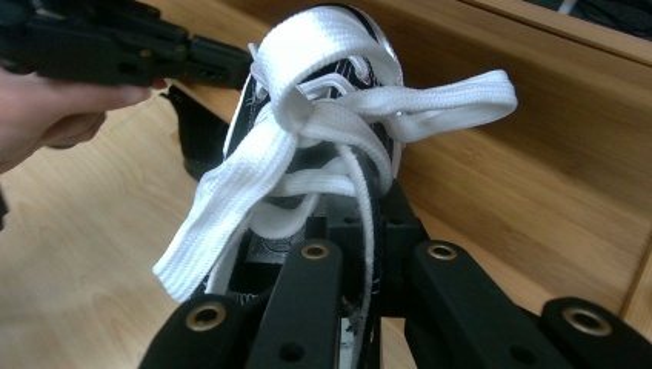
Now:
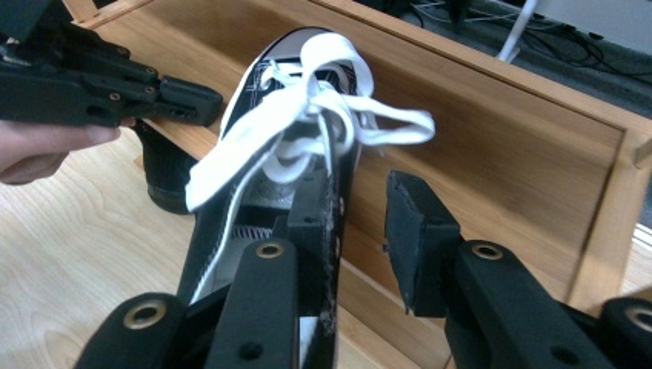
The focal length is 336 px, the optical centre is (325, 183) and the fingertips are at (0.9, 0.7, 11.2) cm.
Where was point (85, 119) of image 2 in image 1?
[118, 77]
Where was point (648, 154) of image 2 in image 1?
out of view
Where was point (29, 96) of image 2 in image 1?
[65, 49]
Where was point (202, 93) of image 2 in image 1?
[232, 53]
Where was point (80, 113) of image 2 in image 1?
[113, 70]
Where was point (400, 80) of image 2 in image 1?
[443, 39]
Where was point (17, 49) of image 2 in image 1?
[51, 2]
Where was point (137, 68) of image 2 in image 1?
[168, 27]
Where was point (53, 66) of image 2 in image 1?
[85, 21]
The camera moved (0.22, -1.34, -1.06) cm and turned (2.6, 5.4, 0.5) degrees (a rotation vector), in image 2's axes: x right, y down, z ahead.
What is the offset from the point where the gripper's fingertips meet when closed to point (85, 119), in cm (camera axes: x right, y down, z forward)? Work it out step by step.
Match in image 1: (118, 77)
Lens distortion: small
With the camera's turn undone = (118, 77) rotated by (-2.6, -5.4, -0.5) degrees = (74, 89)
Shift in y = 89 - 119 = -30 px
Pixels from centre = 89 - 183 = -94 px
Depth = (focal length * move down - pixels from centre * move ahead) / shift = (336 * (-1.34) - (-94) * (-1.06)) / (-30) = (-450.24 - 99.64) / (-30) = -549.88 / (-30) = 18.3 cm
Right of the camera: about -13.3 cm
Down from the camera: about -3.6 cm
From the fingertips = (right, down, depth) - fingertips = (-13.3, -3.6, 18.3) - (0.9, 0.7, 11.2) = (-14.2, -4.3, 7.1) cm
Would the fingertips close on that exact spot? no
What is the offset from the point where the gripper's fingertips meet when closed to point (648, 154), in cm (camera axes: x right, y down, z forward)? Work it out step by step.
Match in image 1: out of view, so can't triangulate
Depth: about 21.7 cm
Right of the camera = (x - centre x) * depth / focal length = (648 - 325) * 21.7 / 336 = 20.9 cm
Down from the camera = (y - centre y) * depth / focal length = (154 - 183) * 21.7 / 336 = -1.9 cm
From the fingertips = (right, down, depth) - fingertips = (20.9, -1.9, 21.7) - (0.9, 0.7, 11.2) = (20.0, -2.6, 10.5) cm
Would the fingertips close on that exact spot? no
